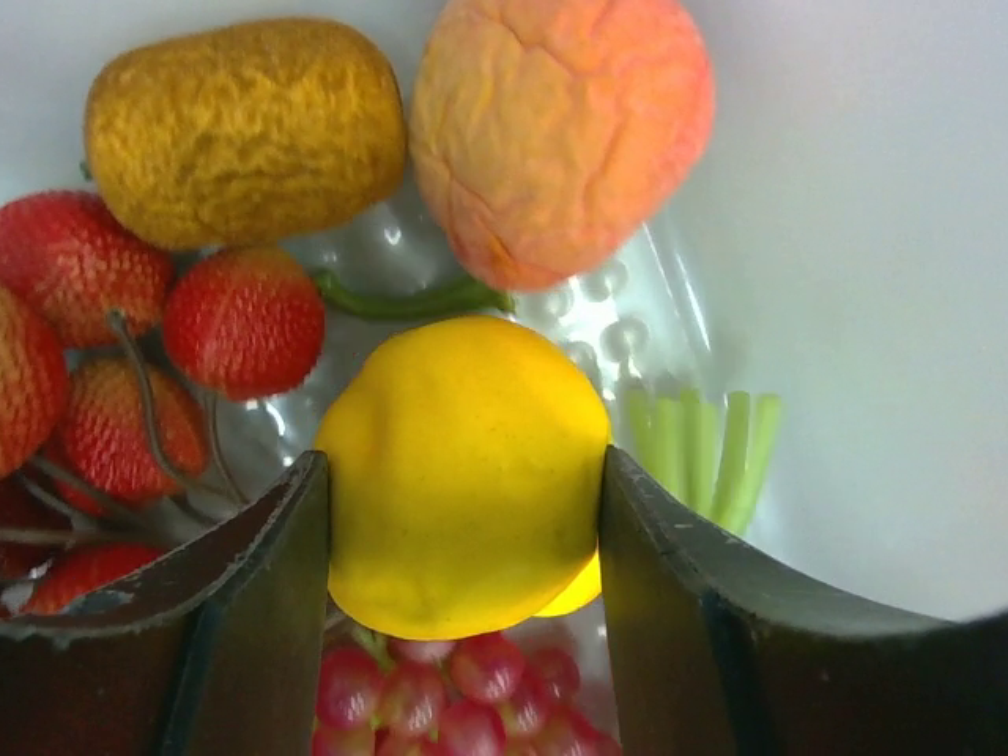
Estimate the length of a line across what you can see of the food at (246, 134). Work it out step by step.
Real size ≈ 6.1 cm
Edges: (88, 170), (400, 100)
Size in the image = √((400 - 88)² + (170 - 100)²) = 320 px
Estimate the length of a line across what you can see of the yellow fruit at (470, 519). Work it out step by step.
Real size ≈ 6.4 cm
Edges: (451, 319), (482, 632)
Size in the image = √((482 - 451)² + (632 - 319)²) = 315 px
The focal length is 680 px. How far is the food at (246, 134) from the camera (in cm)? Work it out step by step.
Depth = focal length × real size / size in the image = 680 × 6.1 / 320 = 13.0 cm
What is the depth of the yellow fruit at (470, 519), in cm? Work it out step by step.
Depth = focal length × real size / size in the image = 680 × 6.4 / 315 = 13.8 cm
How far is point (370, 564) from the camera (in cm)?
13.1
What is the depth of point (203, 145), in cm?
12.3
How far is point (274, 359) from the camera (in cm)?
15.4
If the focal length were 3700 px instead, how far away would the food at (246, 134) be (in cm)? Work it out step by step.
Depth = focal length × real size / size in the image = 3700 × 6.1 / 320 = 70.5 cm
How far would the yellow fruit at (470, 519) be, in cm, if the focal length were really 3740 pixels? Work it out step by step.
Depth = focal length × real size / size in the image = 3740 × 6.4 / 315 = 76.0 cm
